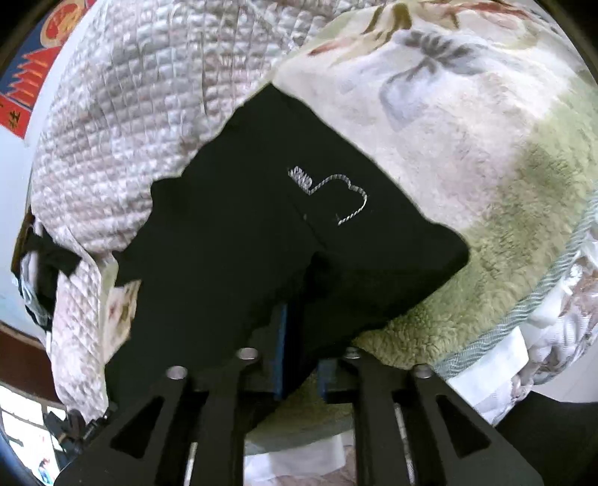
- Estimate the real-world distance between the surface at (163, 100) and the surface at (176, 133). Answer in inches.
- They're about 3.2 in apart.
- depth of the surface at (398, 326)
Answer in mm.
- Depth: 99 mm.
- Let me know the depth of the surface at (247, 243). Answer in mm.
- 171 mm, roughly.
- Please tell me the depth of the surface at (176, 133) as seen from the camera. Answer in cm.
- I'd say 39.0 cm.
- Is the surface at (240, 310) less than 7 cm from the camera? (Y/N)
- N.
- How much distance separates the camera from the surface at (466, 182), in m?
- Looks like 0.096 m.
